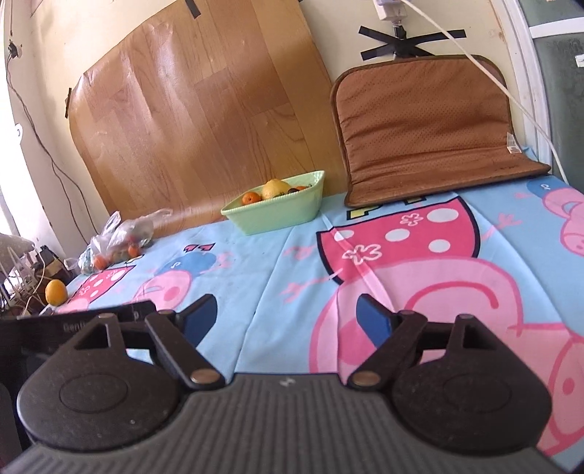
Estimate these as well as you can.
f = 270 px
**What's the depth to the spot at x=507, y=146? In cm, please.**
Approx. 37.8 cm.

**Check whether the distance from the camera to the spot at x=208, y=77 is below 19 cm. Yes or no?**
No.

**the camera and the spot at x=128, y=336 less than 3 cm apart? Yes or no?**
No.

